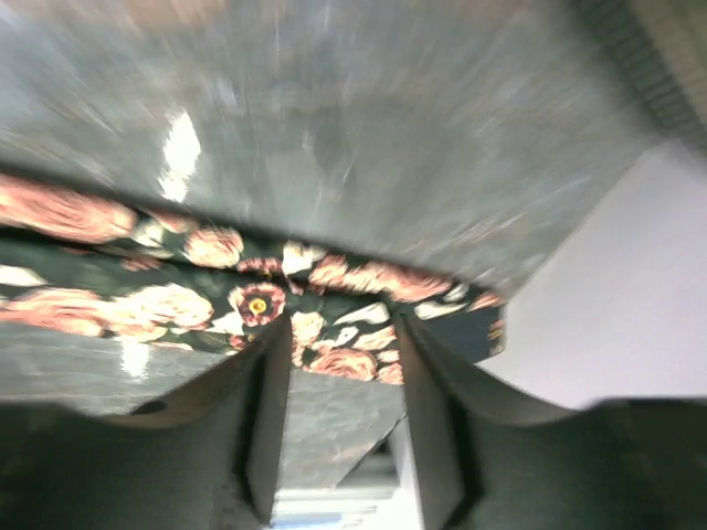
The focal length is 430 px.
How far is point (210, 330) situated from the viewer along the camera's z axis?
181 mm

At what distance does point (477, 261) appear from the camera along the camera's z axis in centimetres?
20.1

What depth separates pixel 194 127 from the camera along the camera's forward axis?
0.439 feet

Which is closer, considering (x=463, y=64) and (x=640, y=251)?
(x=463, y=64)

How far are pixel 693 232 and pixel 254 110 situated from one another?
0.195 m

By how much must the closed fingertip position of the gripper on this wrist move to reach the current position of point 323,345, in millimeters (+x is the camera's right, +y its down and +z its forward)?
(-12, 17, 59)

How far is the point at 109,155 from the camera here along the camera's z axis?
0.439 ft

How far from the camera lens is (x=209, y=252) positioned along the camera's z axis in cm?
16.3

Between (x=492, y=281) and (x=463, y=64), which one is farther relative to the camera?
(x=492, y=281)

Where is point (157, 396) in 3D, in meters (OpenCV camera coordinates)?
(-0.099, 0.067, 0.219)

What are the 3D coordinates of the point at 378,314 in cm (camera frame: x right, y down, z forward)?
(1.3, 2.3, 20.3)

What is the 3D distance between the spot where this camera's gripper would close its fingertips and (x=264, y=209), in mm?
52

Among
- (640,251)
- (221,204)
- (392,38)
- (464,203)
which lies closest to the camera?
(392,38)

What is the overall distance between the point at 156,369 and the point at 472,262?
15.8cm

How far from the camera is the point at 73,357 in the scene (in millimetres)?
189

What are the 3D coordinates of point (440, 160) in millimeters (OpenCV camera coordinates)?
(33, -39, 160)

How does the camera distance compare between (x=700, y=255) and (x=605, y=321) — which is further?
(x=605, y=321)

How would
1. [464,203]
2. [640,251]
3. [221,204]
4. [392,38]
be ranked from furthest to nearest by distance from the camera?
[640,251]
[464,203]
[221,204]
[392,38]

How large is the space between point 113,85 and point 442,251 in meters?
0.137

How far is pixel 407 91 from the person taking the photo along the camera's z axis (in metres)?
0.140

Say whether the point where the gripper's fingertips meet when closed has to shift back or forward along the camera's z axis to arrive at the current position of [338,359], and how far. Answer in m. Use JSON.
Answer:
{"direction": "forward", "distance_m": 0.070}

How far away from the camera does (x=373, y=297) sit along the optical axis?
0.656ft

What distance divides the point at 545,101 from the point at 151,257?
0.504 ft

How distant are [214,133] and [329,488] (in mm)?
302

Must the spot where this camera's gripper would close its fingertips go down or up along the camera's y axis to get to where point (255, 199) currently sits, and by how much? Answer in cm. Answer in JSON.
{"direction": "up", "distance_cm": 4.5}

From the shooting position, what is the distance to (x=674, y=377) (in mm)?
189

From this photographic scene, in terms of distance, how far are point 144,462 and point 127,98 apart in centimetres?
11.3
